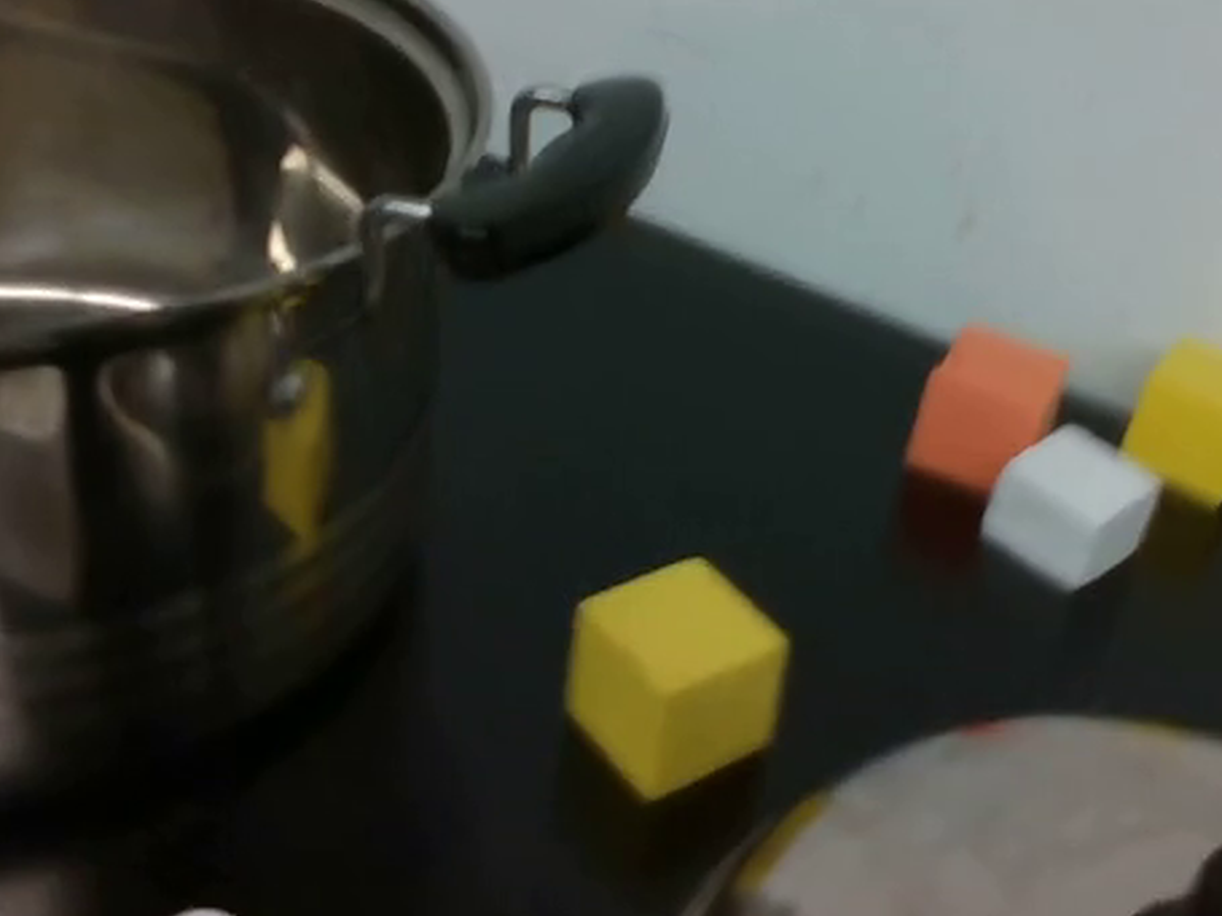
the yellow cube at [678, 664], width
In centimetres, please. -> 5.2 cm
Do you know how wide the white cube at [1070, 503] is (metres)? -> 0.046 m
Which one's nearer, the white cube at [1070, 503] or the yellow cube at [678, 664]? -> the yellow cube
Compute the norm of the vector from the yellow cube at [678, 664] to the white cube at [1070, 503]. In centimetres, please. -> 14.9 cm
